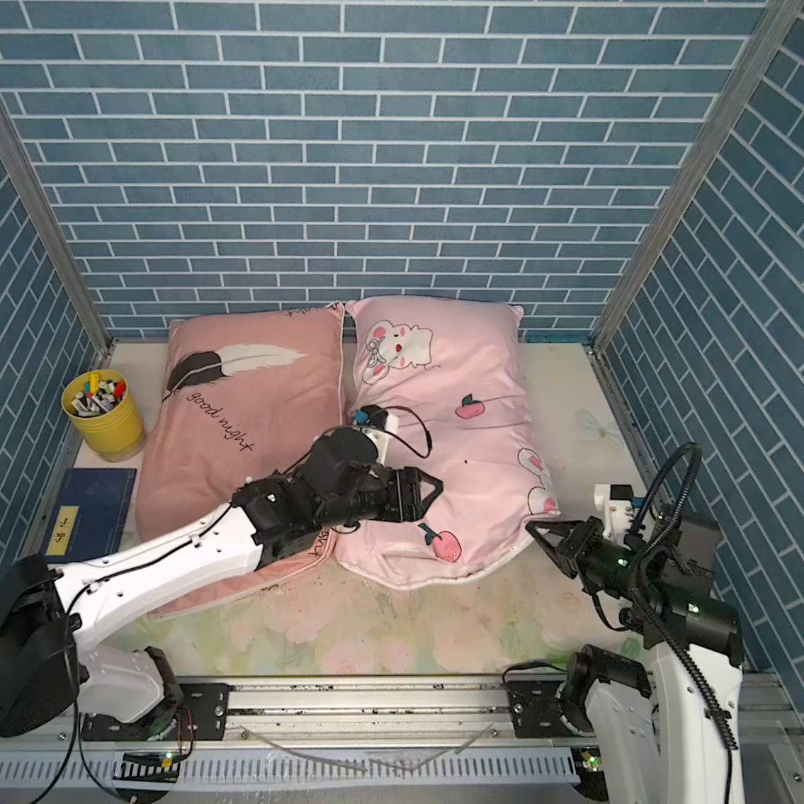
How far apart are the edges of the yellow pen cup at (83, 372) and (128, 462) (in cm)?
19.2
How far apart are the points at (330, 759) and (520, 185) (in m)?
0.992
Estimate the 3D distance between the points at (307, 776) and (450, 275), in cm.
92.5
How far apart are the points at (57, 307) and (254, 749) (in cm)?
89.1
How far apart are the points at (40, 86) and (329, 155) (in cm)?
47.7
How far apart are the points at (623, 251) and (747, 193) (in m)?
0.264
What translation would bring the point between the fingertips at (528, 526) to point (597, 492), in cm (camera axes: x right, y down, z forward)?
8.6, -5.5, -2.9
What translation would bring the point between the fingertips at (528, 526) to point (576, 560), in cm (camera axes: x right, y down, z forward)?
2.1, 1.4, -10.6
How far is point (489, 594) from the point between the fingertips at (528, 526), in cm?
17.3
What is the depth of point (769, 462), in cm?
78.9
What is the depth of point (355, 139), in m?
0.905
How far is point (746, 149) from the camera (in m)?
0.836
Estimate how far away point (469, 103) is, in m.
0.863
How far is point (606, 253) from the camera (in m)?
1.094
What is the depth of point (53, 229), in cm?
101.6
